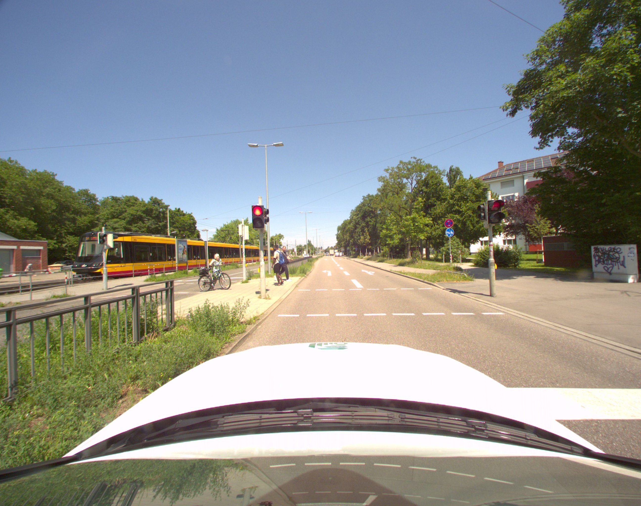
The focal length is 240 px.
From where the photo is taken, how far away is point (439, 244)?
3107 cm

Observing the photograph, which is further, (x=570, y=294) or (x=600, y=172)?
(x=600, y=172)

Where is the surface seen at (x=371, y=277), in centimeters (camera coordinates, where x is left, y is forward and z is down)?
(-279, 1433, 153)

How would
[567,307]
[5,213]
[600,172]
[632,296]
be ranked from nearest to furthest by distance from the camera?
1. [567,307]
2. [632,296]
3. [600,172]
4. [5,213]

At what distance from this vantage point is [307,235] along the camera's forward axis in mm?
41992

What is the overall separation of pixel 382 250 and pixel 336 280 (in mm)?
48543

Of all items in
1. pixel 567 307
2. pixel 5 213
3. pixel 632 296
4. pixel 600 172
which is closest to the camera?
pixel 567 307

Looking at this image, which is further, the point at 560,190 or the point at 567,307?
the point at 560,190

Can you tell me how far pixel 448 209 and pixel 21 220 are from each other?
73.3 m

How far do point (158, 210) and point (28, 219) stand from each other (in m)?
19.9

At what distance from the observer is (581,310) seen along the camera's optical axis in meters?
5.60

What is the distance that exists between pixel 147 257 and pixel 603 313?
24.8m

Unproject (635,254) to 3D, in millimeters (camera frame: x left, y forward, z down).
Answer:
(-12709, 9827, 99)

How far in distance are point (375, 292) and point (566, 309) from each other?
16.4 ft

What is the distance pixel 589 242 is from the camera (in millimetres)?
11473

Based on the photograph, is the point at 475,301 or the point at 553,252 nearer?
the point at 475,301

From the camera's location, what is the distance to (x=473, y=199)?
27.0 m

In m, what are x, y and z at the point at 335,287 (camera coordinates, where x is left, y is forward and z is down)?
(-0.46, 10.44, 1.54)

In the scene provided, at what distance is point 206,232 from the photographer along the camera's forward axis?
932 inches

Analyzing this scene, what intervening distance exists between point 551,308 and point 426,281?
5477 mm

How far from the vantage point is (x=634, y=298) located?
20.4ft

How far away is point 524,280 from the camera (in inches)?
395

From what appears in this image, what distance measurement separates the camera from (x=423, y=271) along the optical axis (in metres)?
16.2
